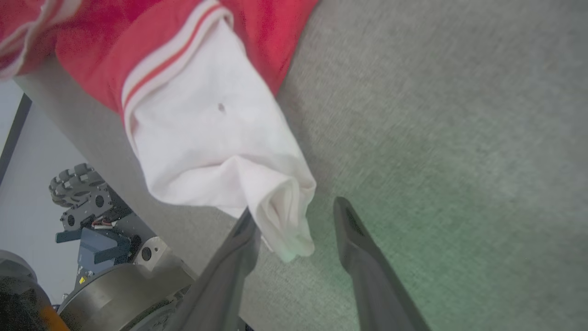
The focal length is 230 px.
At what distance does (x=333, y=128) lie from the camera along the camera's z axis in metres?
0.115

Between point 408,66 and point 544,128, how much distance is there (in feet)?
0.205

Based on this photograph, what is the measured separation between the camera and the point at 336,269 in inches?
4.64

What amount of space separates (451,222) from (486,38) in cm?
8.2

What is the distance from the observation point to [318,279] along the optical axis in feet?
0.399

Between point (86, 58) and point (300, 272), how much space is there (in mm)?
209

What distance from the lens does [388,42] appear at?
0.106m

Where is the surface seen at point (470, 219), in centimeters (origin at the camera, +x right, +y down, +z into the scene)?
(8.0, 2.4, 10.0)

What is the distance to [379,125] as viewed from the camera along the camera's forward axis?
109mm

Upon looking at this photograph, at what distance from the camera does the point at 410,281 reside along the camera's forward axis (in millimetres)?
109

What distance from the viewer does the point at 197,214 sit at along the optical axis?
152 mm

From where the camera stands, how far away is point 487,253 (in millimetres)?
99

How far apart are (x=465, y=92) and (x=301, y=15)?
0.086 meters

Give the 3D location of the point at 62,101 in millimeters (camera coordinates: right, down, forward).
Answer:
(-195, -55, 185)

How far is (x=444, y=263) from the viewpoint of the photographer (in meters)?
0.104

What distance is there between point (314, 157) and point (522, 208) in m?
0.094

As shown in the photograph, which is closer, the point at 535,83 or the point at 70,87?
the point at 535,83

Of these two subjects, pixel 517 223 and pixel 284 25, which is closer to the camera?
pixel 517 223

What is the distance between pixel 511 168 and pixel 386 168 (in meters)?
0.052

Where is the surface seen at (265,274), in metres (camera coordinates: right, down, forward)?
(-0.016, 0.064, 0.132)
